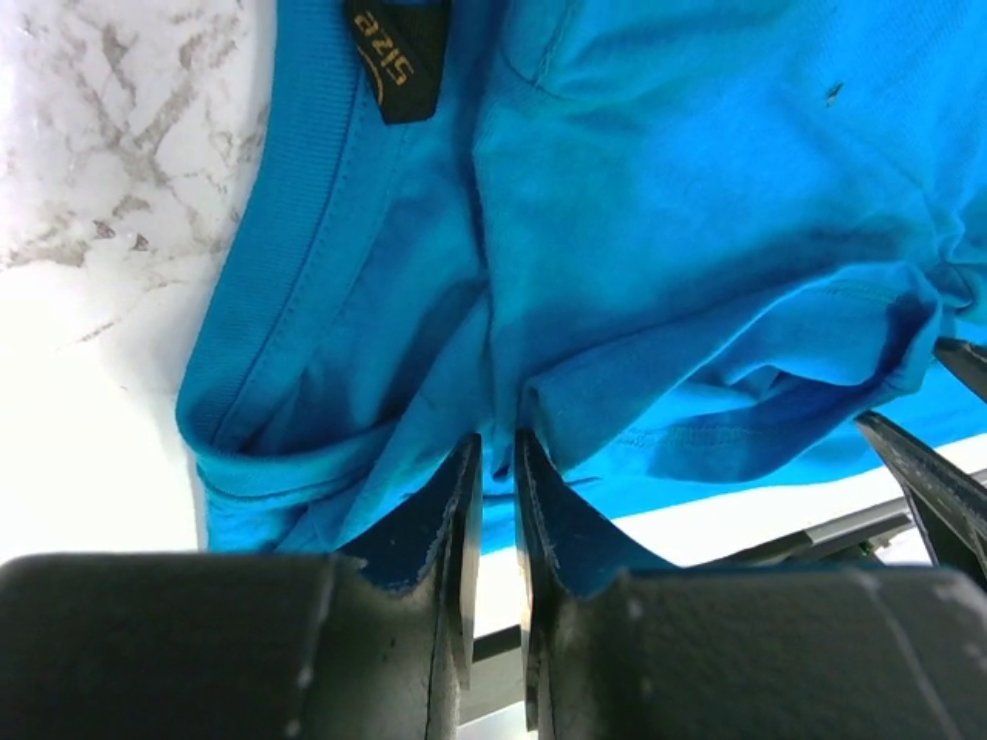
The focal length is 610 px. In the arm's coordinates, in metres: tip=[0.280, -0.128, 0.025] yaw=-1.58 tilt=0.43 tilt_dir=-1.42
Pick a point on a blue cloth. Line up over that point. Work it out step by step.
Blue cloth: pixel (676, 235)
Spot straight below the gripper: (489, 436)
Error right in the picture ≈ 0.048 m
Error up in the picture ≈ 0.044 m
Picture right, in the arm's axes = (cos(yaw), sin(yaw)) = (cos(-1.58), sin(-1.58)) = (-0.009, -1.000)
Picture up, in the arm's axes = (-sin(yaw), cos(yaw)) = (1.000, -0.009)
Move = error right · picture right + error up · picture up = 0.048 · (-0.009, -1.000) + 0.044 · (1.000, -0.009) = (0.044, -0.048) m
Goal = tip + move = (0.280, -0.128) + (0.044, -0.048) = (0.324, -0.176) m
Distance to move = √(0.044² + (-0.048)²) = 0.065 m
Already lined up (within 0.02 m)? 0.065 ≥ 0.02, so no
